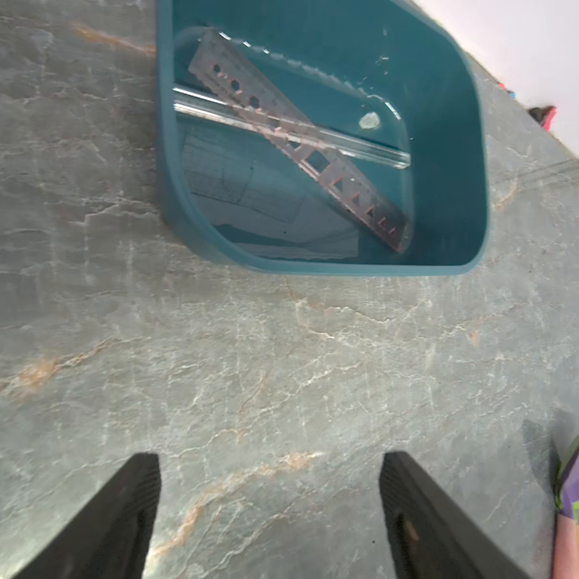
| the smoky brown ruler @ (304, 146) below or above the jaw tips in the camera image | Above |
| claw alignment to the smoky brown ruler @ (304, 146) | Right 3.1cm, up 6.5cm |
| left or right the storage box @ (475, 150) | Right |
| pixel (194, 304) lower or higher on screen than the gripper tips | Higher |
